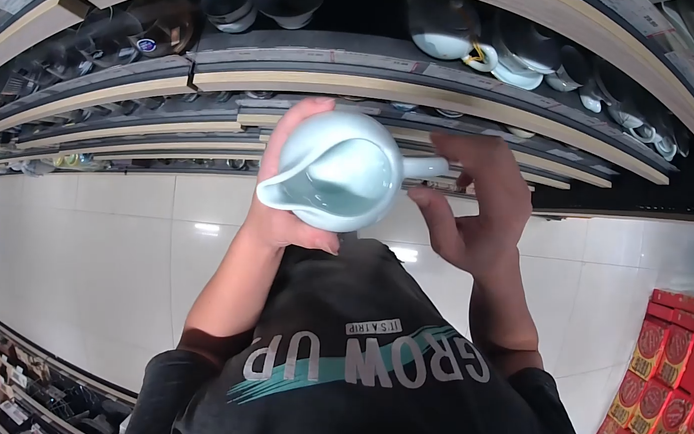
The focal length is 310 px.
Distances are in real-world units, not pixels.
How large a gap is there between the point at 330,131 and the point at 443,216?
99 mm

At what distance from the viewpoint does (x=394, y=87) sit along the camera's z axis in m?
0.34

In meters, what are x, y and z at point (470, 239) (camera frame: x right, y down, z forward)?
(0.093, 0.015, 0.217)

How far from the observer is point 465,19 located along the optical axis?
262 millimetres

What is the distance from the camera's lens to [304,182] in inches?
9.44

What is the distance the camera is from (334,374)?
0.21 metres

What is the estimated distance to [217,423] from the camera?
16.4 centimetres

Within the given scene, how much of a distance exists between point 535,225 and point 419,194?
1529 millimetres

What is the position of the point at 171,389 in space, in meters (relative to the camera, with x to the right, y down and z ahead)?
(-0.159, 0.156, 0.215)

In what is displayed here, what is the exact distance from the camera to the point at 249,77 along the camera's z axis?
0.34 metres

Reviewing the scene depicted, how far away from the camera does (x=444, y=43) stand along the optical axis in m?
0.29

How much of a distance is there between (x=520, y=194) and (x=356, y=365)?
187 mm

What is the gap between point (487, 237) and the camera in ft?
0.67

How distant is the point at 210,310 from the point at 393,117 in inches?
17.02

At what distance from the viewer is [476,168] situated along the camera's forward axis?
0.19 metres

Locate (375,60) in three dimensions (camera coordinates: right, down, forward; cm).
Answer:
(3.5, -17.8, 31.5)

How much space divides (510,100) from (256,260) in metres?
0.37

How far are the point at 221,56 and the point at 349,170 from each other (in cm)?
24.8
